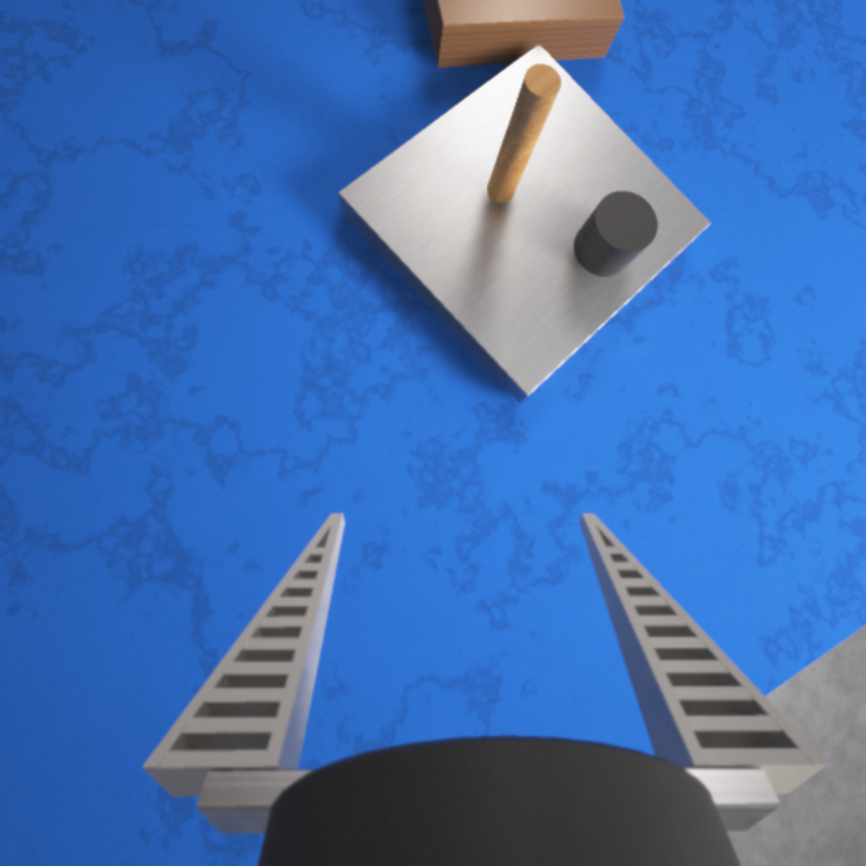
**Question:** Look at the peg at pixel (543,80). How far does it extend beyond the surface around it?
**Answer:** 7 cm

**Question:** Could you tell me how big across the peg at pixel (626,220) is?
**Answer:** 4 cm

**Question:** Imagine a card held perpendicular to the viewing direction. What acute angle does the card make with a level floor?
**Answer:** 10 deg

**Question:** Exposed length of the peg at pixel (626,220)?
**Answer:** 3 cm

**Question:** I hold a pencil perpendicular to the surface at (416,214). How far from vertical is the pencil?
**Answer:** 0 deg

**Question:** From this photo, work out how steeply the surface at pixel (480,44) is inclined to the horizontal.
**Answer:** 90 deg

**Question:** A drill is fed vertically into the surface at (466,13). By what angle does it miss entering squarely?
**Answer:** 0 deg

